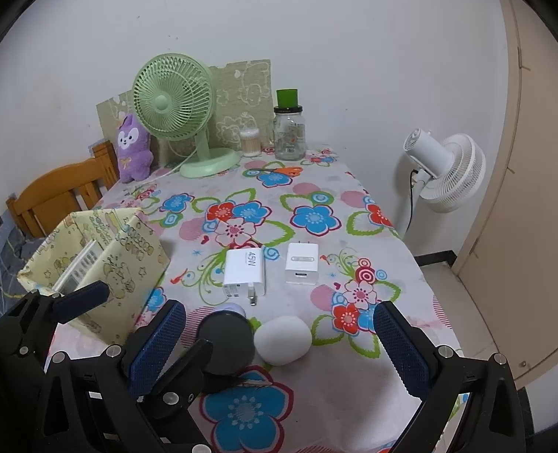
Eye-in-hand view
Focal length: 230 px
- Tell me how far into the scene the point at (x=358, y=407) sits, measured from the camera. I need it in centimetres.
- I'd estimate 14.1 centimetres.
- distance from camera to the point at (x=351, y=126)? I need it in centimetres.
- The camera is 65.7 centimetres from the point at (x=351, y=126).
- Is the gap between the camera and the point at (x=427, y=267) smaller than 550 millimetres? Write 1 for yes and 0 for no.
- 0
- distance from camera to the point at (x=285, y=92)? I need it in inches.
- Its depth is about 18.6 inches.
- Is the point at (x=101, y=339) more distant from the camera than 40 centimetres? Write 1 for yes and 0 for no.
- 0
